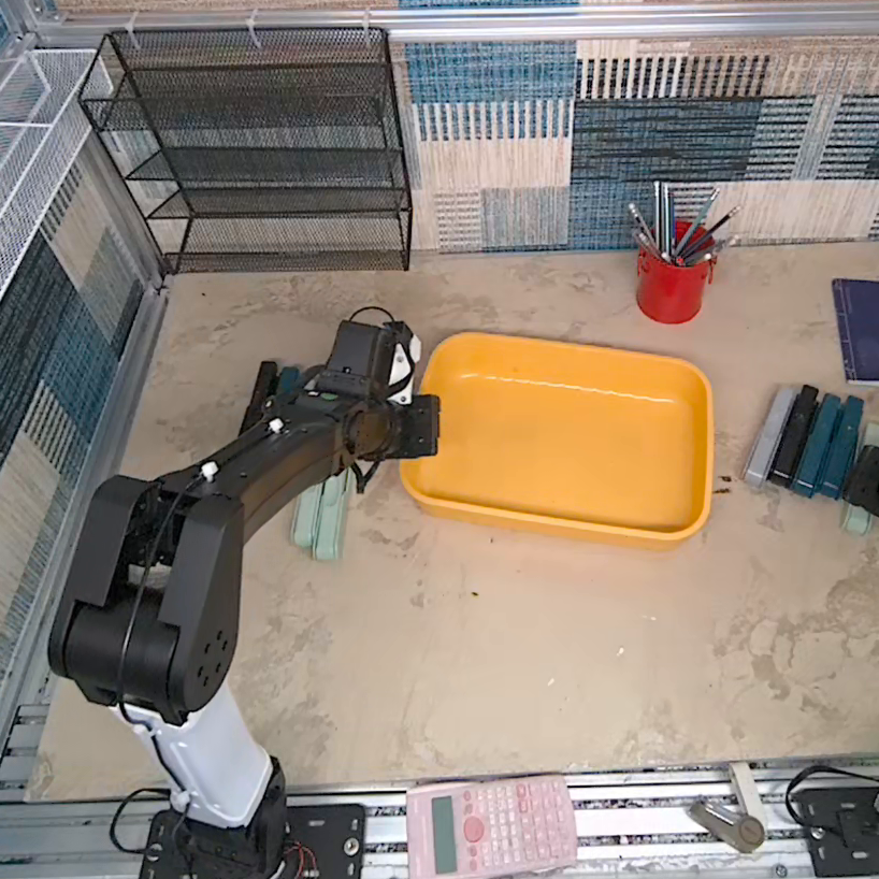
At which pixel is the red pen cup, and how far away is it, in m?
(668, 291), 1.115 m
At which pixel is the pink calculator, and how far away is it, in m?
(474, 826), 0.751 m
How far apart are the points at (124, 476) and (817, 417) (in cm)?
79.8
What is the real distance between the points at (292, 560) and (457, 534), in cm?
18.8
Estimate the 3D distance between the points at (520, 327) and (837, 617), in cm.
53.7
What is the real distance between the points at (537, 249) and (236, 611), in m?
0.840
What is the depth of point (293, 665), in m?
0.863
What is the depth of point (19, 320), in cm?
93.6
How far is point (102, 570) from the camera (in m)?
0.490
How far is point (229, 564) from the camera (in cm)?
49.5
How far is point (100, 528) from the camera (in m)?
0.498
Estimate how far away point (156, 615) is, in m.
0.491
